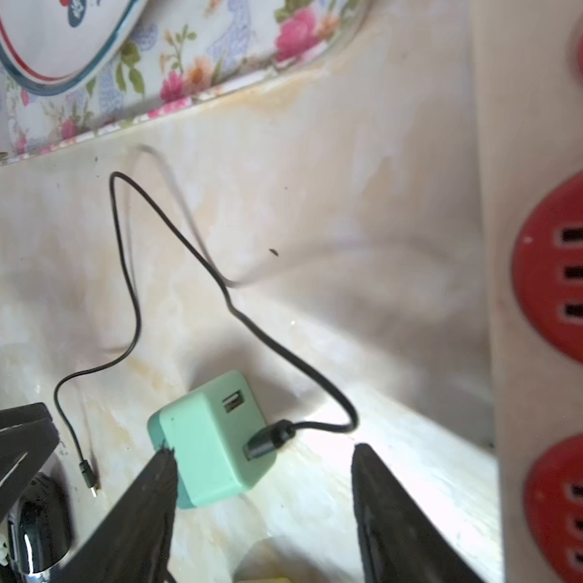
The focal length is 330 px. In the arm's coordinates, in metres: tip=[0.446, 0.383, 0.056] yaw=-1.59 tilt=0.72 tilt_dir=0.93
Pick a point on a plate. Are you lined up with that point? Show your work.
Plate: pixel (53, 39)
Spot straight below the gripper: (324, 415)
Offset right in the picture ≈ -0.155 m
Offset up in the picture ≈ 0.169 m
Picture right, in the arm's axes = (cos(yaw), sin(yaw)) = (cos(-1.59), sin(-1.59)) = (-0.019, -1.000)
Picture up, in the arm's axes = (-sin(yaw), cos(yaw)) = (1.000, -0.019)
Move = offset right · picture right + offset up · picture up = -0.155 · (-0.019, -1.000) + 0.169 · (1.000, -0.019) = (0.172, 0.152) m
Target = tip + move = (0.446, 0.383) + (0.172, 0.152) = (0.618, 0.535) m
Distance to move = √(0.172² + 0.152²) = 0.230 m
Lined up (within 0.02 m)? 0.230 ≥ 0.02, so no
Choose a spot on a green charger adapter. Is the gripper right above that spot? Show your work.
Green charger adapter: pixel (209, 423)
Spot straight below the gripper: (324, 415)
Offset right in the picture ≈ -0.037 m
Offset up in the picture ≈ -0.004 m
Picture right, in the arm's axes = (cos(yaw), sin(yaw)) = (cos(-1.59), sin(-1.59)) = (-0.019, -1.000)
Picture up, in the arm's axes = (-sin(yaw), cos(yaw)) = (1.000, -0.019)
Move = offset right · picture right + offset up · picture up = -0.037 · (-0.019, -1.000) + (-0.004) · (1.000, -0.019) = (-0.003, 0.037) m
Target = tip + move = (0.446, 0.383) + (-0.003, 0.037) = (0.443, 0.420) m
Distance to move = √((-0.003)² + 0.037²) = 0.037 m
Lined up (within 0.02 m)? 0.037 ≥ 0.02, so no
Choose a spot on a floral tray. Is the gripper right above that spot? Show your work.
Floral tray: pixel (199, 49)
Spot straight below the gripper: (324, 415)
Offset right in the picture ≈ -0.056 m
Offset up in the picture ≈ 0.139 m
Picture right, in the arm's axes = (cos(yaw), sin(yaw)) = (cos(-1.59), sin(-1.59)) = (-0.019, -1.000)
Picture up, in the arm's axes = (-sin(yaw), cos(yaw)) = (1.000, -0.019)
Move = offset right · picture right + offset up · picture up = -0.056 · (-0.019, -1.000) + 0.139 · (1.000, -0.019) = (0.140, 0.053) m
Target = tip + move = (0.446, 0.383) + (0.140, 0.053) = (0.586, 0.436) m
Distance to move = √(0.140² + 0.053²) = 0.150 m
Lined up (within 0.02 m)? 0.150 ≥ 0.02, so no
